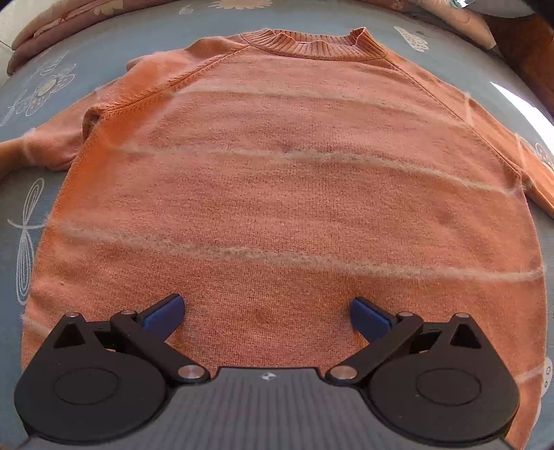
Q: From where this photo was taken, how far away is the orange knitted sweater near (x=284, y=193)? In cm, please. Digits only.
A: 17.9
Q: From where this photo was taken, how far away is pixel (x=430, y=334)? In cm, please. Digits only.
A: 7.6
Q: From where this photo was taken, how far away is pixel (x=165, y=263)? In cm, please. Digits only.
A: 15.8
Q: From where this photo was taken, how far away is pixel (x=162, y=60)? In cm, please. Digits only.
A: 24.2
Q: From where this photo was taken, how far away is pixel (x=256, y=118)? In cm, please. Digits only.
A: 21.3
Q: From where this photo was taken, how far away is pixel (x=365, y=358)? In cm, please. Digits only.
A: 6.3
